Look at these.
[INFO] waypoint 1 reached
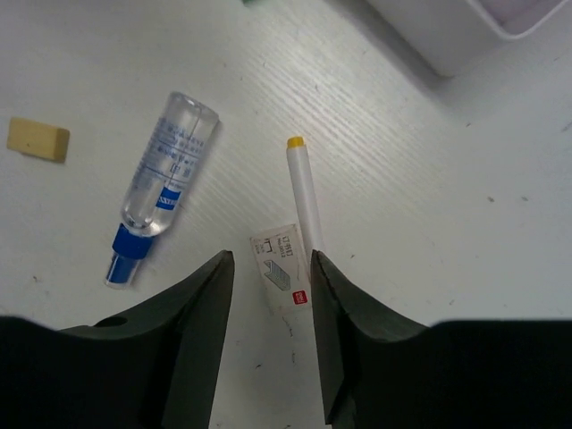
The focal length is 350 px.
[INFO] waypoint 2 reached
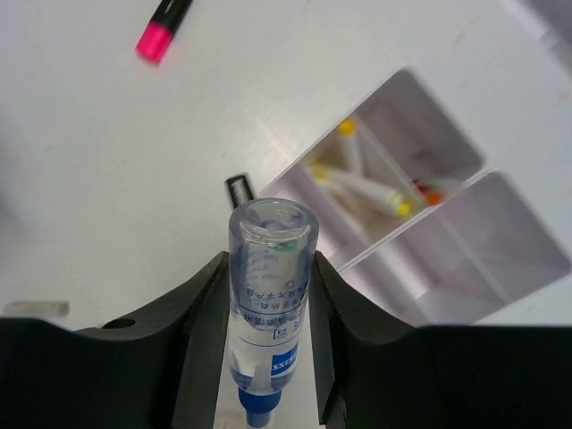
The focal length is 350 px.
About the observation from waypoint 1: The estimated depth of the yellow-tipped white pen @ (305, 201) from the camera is 23.4 cm.
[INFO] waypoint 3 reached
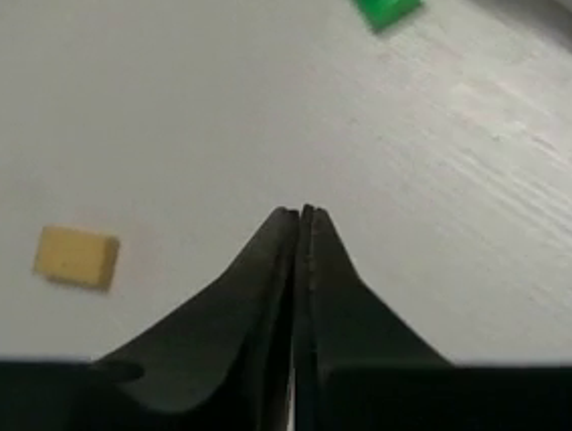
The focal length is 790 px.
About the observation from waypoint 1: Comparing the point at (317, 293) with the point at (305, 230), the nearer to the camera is the point at (317, 293).
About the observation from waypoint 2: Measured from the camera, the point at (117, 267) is 36.9 cm away.
